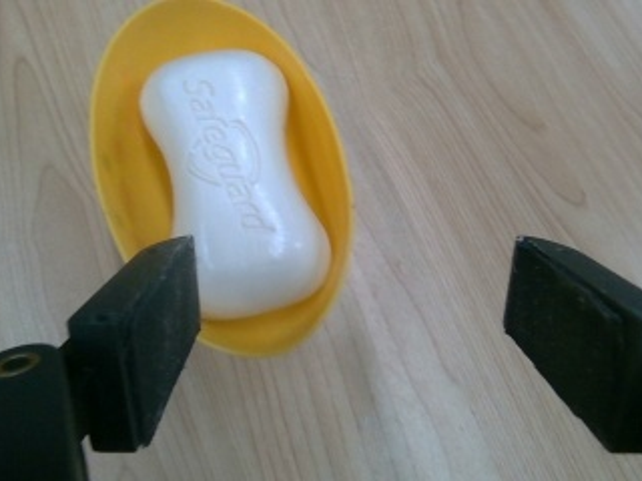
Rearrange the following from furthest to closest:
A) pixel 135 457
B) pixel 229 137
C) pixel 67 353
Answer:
pixel 135 457, pixel 229 137, pixel 67 353

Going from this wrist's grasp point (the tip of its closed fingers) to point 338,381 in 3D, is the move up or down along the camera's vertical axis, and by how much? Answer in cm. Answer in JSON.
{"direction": "down", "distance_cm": 4.9}

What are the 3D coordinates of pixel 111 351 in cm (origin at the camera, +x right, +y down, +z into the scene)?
(-3.1, 1.7, 6.5)

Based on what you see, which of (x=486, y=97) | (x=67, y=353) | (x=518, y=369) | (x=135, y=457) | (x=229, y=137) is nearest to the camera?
(x=67, y=353)

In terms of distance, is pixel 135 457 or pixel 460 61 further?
pixel 460 61

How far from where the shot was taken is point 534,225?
198 millimetres

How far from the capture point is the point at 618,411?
7.0 cm

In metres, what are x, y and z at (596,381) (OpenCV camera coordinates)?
(0.047, 0.024, 0.074)

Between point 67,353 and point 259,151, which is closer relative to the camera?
point 67,353

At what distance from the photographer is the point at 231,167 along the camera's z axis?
13.3 cm

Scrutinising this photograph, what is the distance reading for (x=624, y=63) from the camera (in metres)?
0.230

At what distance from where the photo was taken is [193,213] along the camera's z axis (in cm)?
13.0

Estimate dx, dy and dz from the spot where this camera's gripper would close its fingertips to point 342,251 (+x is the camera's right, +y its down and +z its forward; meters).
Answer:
(-0.002, -0.003, 0.022)

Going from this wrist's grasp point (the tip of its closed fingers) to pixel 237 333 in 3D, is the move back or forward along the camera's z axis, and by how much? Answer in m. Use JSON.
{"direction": "forward", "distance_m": 0.021}

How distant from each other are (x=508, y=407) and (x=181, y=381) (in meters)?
0.129

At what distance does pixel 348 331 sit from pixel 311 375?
0.074 ft

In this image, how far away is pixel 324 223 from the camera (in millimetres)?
141

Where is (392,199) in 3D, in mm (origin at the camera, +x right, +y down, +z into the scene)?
(32, -18, 196)

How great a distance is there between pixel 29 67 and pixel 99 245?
96 mm

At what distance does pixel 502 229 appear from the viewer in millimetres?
196

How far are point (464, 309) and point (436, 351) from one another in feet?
0.072

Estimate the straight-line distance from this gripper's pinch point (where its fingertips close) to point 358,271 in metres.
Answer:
0.073

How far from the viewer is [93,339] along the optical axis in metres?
0.064

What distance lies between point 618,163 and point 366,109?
0.126 m

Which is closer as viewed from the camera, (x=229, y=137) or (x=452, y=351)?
(x=229, y=137)

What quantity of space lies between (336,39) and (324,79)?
0.082 feet

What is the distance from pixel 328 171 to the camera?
143mm
